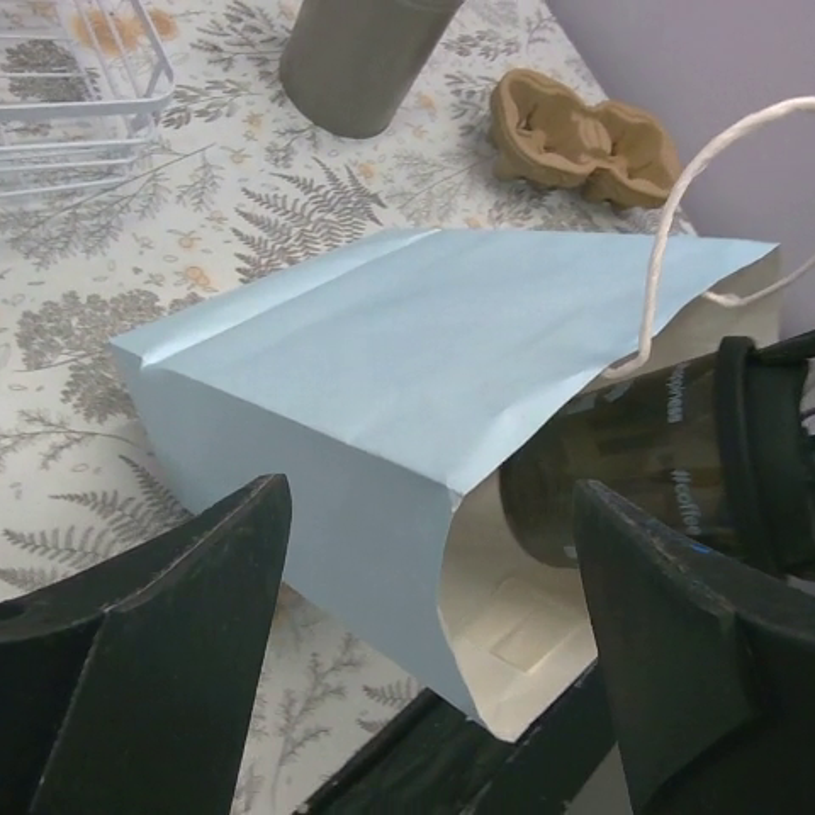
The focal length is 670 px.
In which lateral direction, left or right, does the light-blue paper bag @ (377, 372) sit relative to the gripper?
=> left
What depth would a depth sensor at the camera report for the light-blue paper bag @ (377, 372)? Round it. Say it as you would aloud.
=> twenty-five centimetres
